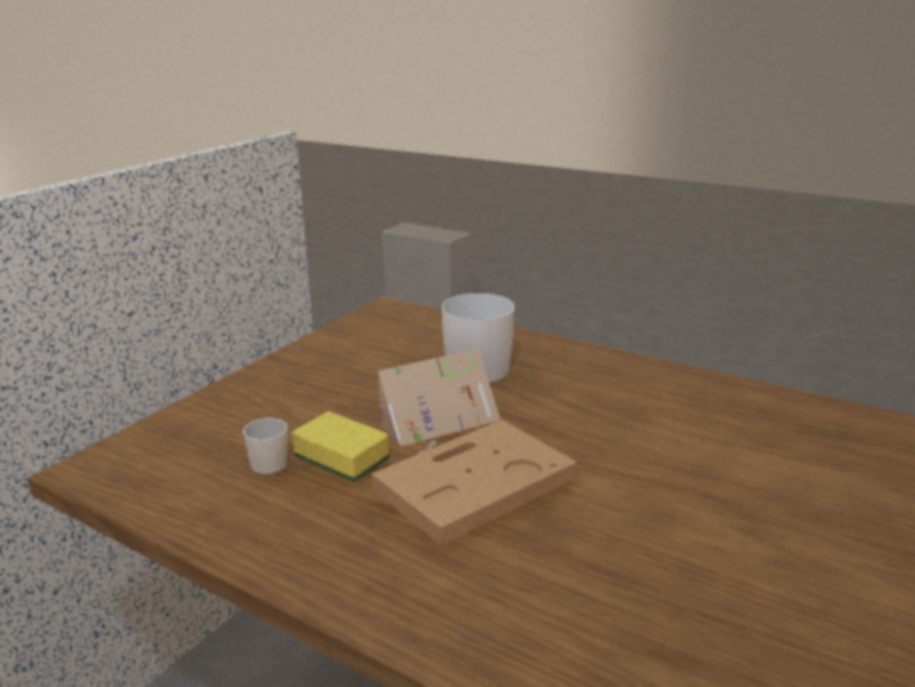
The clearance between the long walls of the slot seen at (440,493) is 1.9 centimeters.
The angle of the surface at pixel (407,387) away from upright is 39°.
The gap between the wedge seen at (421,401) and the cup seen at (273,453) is 13.9 centimeters.
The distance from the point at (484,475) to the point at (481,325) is 29.0 centimeters.
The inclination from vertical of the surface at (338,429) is 90°.
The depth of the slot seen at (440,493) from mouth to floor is 0.6 centimeters.
